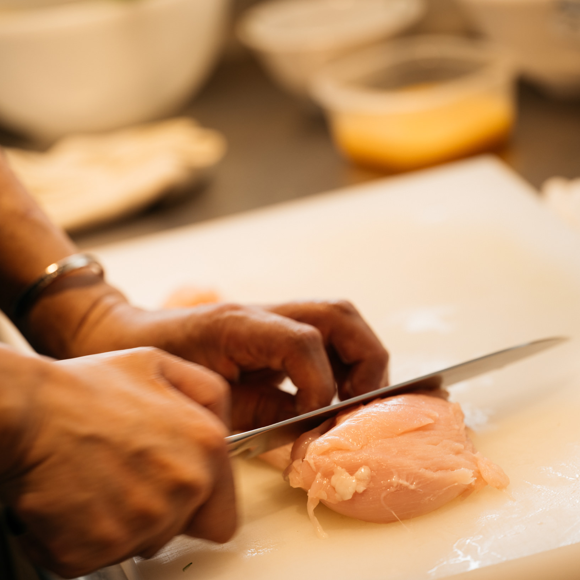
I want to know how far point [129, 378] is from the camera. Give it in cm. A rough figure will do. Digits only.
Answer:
42
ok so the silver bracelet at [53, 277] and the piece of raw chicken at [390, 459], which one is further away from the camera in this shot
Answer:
silver bracelet
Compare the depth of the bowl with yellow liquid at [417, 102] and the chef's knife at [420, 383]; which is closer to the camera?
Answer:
chef's knife
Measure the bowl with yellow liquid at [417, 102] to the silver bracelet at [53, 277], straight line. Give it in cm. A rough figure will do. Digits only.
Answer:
35
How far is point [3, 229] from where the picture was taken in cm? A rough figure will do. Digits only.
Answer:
55
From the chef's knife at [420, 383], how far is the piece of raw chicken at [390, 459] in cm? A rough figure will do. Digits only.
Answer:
5
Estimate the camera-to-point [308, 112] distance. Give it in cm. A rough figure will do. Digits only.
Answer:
100
